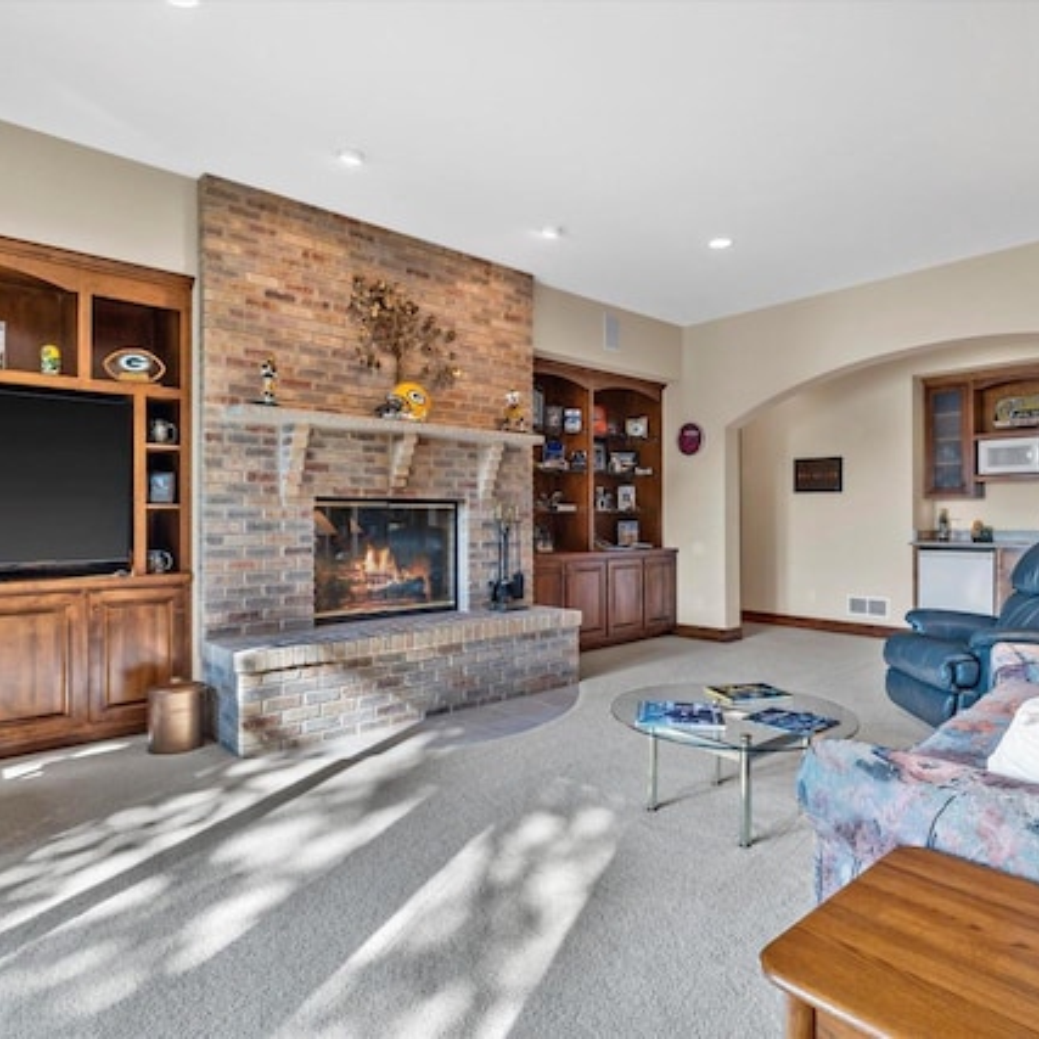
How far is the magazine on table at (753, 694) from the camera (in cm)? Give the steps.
Edges: (707, 696), (790, 692)
Physical size ~ 36.1 cm
Size in the image = sqrt((790 - 707)**2 + (696 - 692)**2) = 83 px
Focal length ~ 730 px
Distance from the camera = focal length * physical size / size in the image = 730 * 36.1 / 83 = 317.5 cm
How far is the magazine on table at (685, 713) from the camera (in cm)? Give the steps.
Edges: (637, 712), (723, 718)
Physical size ~ 34.0 cm
Size in the image = sqrt((723 - 637)**2 + (718 - 712)**2) = 86 px
Distance from the camera = focal length * physical size / size in the image = 730 * 34.0 / 86 = 288.6 cm
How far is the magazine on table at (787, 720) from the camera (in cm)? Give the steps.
Edges: (748, 715), (838, 725)
Physical size ~ 34.3 cm
Size in the image = sqrt((838 - 748)**2 + (725 - 715)**2) = 91 px
Distance from the camera = focal length * physical size / size in the image = 730 * 34.3 / 91 = 275.2 cm
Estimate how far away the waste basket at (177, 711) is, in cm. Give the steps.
Edges: (176, 677), (176, 754)
Physical size ~ 37.6 cm
Size in the image = 754 - 677 = 77 px
Distance from the camera = focal length * physical size / size in the image = 730 * 37.6 / 77 = 356.5 cm
